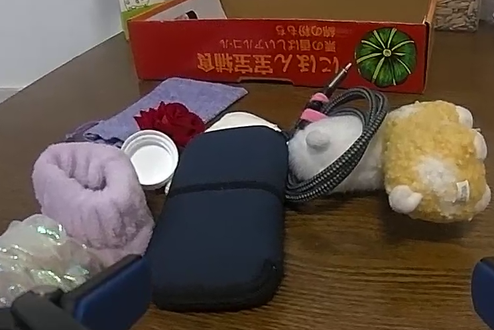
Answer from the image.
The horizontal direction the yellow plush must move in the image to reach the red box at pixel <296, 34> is left.
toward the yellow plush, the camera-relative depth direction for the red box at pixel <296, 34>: closer
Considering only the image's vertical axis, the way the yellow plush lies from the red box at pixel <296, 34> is down.
